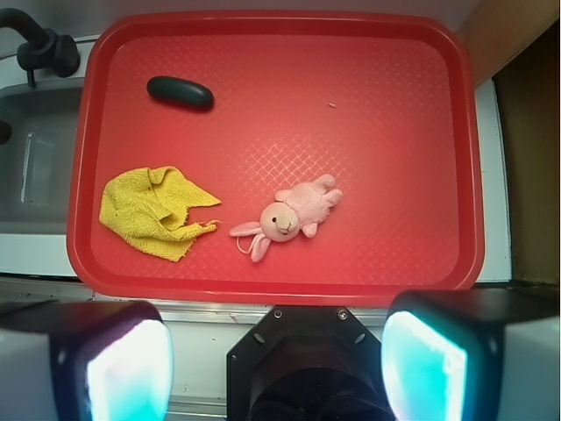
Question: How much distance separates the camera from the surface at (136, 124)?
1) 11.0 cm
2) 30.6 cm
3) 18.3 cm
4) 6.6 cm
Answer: 2

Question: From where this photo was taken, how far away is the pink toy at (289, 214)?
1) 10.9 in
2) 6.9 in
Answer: 1

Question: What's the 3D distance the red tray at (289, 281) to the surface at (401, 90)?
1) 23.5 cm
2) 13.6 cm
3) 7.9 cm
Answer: 1

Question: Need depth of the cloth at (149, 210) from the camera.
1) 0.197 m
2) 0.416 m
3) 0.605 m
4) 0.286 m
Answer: 4

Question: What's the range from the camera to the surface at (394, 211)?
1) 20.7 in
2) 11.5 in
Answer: 2

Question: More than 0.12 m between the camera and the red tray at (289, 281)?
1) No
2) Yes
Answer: 2

